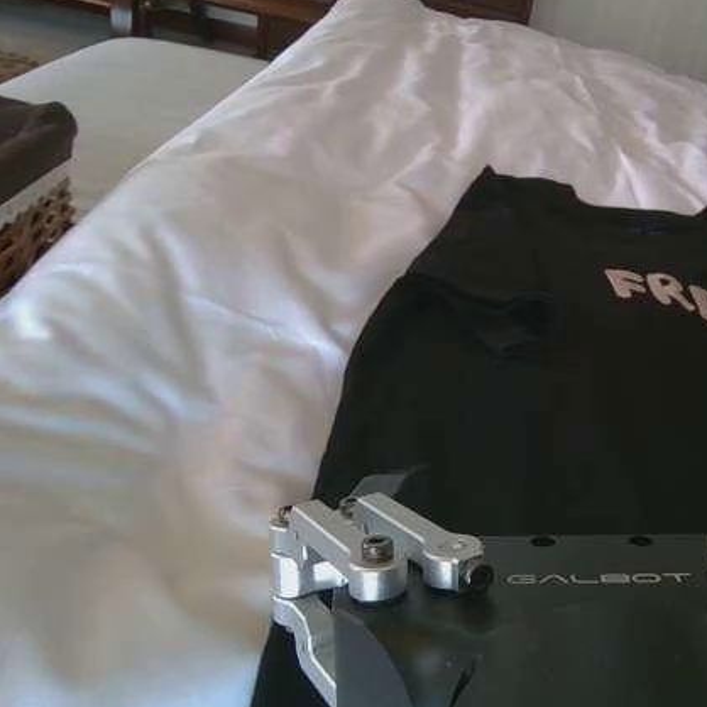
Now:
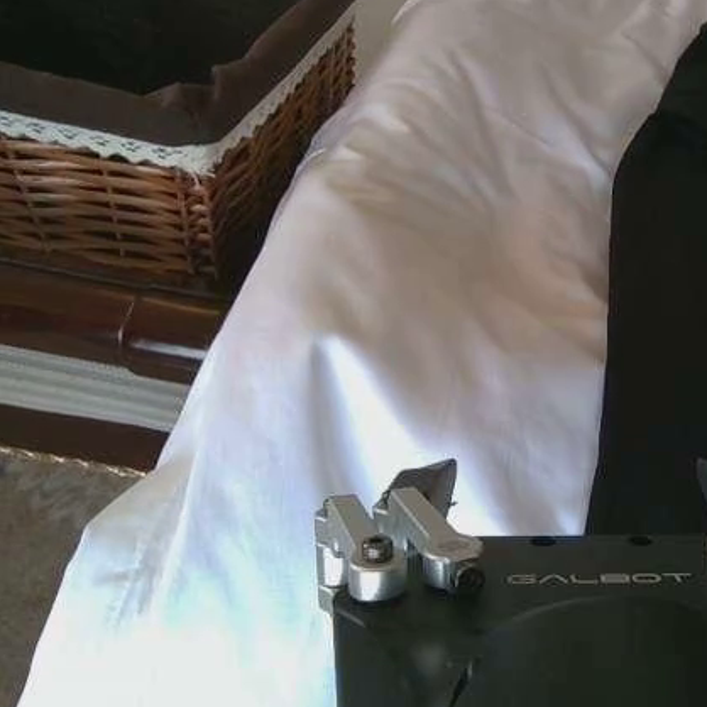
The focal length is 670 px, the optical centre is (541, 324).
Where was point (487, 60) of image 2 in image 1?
[200, 231]
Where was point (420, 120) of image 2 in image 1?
[75, 321]
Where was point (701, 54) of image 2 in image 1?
[476, 200]
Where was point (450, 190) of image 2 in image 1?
[104, 409]
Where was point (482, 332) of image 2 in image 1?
[52, 651]
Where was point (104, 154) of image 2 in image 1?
out of view
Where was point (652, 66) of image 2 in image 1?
[423, 216]
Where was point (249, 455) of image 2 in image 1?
out of view
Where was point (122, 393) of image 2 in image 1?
out of view
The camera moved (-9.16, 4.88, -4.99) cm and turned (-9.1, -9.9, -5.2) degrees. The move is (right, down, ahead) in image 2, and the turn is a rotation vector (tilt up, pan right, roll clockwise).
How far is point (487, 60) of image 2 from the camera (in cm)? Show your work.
Same point in image 1: (200, 231)
Lens distortion: small
With the camera's turn undone = (200, 231) rotated by (9.1, 9.9, 5.2) degrees = (340, 104)
Disparity in x = 340 − 487 = -147 px
Pixels from centre = 340 − 541 = -201 px
Depth = (focal length × move right − pixels from centre × move ahead) / disparity = (670 × (-9.16) − (-201) × (-4.99)) / (-147) = (-6137.2 − 1002.99) / (-147) = -7140.19 / (-147) = 48.6 cm
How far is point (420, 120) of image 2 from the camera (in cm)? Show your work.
Same point in image 1: (75, 321)
Lens distortion: small
With the camera's turn undone = (75, 321) rotated by (9.1, 9.9, 5.2) degrees = (230, 185)
Disparity in x = 230 − 420 = -190 px
Pixels from centre = 230 − 541 = -311 px
Depth = (focal length × move right − pixels from centre × move ahead) / disparity = (670 × (-9.16) − (-311) × (-4.99)) / (-190) = (-6137.2 − 1551.89) / (-190) = -7689.09 / (-190) = 40.5 cm
